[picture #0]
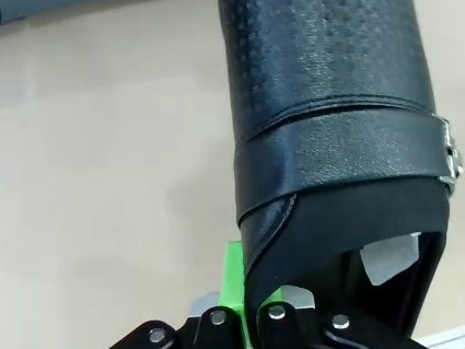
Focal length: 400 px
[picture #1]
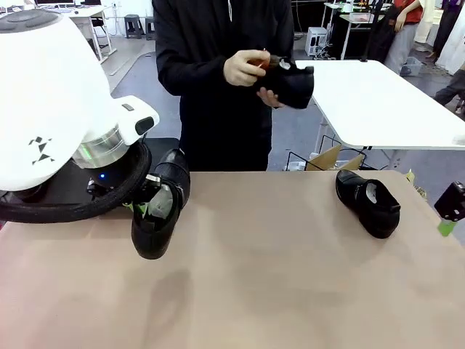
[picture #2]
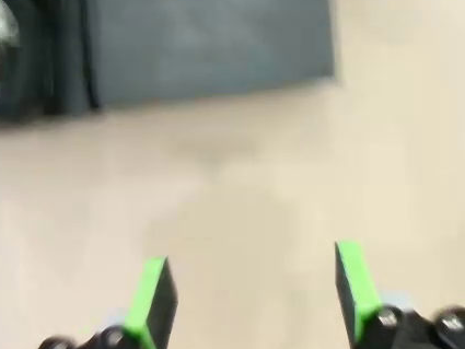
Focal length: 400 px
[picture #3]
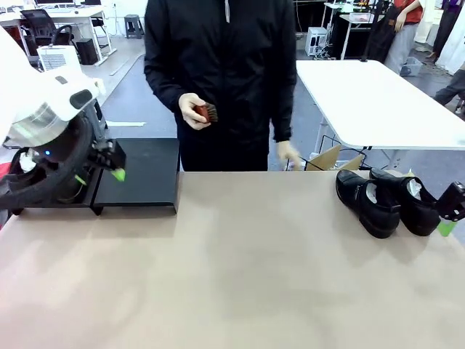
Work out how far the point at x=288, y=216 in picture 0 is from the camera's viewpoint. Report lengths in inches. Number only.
4.5
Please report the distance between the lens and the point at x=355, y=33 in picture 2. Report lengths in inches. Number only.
15.8
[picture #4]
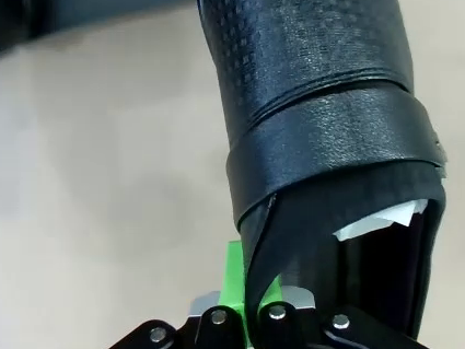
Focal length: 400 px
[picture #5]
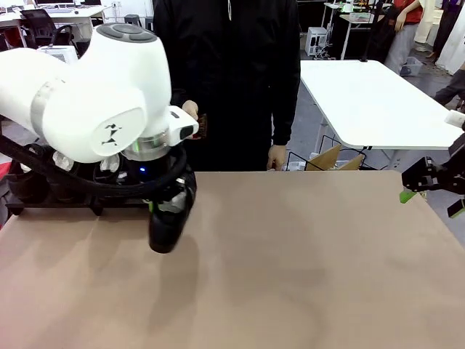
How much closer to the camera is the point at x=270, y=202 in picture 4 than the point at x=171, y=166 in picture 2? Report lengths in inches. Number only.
11.3
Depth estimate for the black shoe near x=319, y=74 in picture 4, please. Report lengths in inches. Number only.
4.2
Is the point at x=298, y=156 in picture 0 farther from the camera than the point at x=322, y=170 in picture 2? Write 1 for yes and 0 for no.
0
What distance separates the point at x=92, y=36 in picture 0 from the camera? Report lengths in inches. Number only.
13.2
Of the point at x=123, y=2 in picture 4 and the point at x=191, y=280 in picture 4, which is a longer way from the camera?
point at x=191, y=280 in picture 4
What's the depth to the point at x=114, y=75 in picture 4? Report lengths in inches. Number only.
12.5
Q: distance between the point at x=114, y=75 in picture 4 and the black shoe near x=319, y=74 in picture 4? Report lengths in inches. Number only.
9.8
